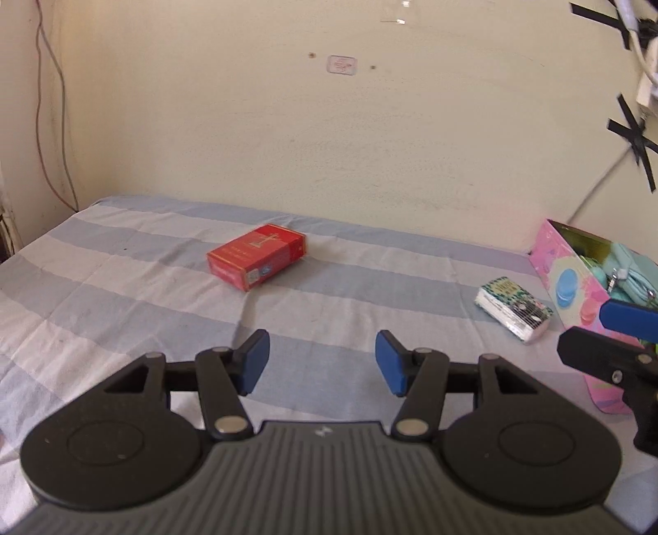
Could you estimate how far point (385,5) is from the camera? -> ~10.6 in
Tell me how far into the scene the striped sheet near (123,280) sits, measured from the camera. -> ~10.6 in
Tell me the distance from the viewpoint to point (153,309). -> ~9.6 in
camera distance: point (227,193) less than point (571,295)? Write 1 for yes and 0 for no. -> 0
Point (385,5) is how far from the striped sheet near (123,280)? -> ~17.2 in
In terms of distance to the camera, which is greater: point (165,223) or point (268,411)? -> Point (165,223)
